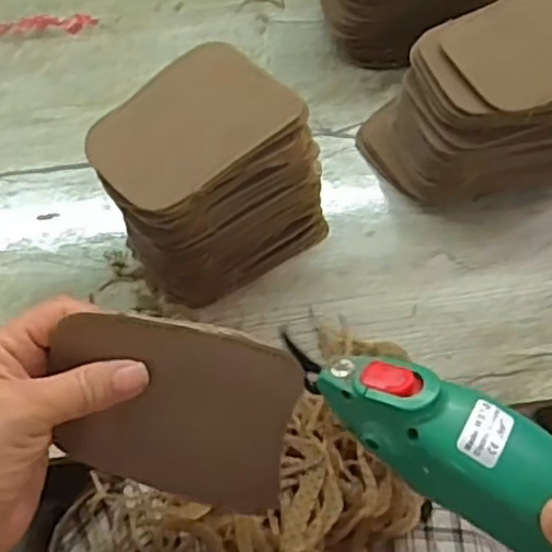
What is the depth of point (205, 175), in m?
0.404
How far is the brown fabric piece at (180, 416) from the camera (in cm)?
31.6
